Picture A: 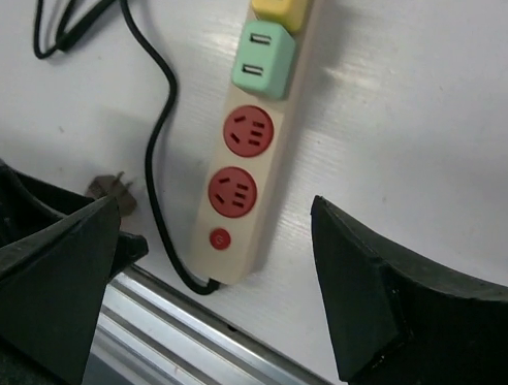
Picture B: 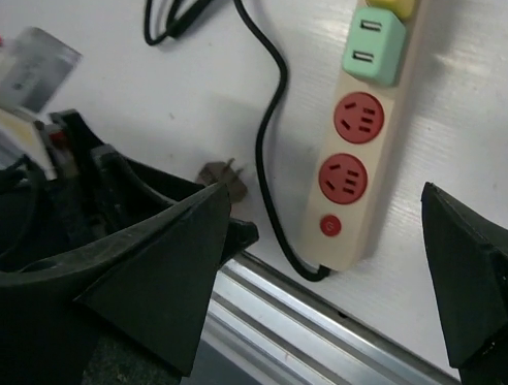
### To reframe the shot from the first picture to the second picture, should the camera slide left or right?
left

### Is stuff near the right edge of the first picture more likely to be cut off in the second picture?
yes

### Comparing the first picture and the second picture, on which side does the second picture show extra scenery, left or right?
left

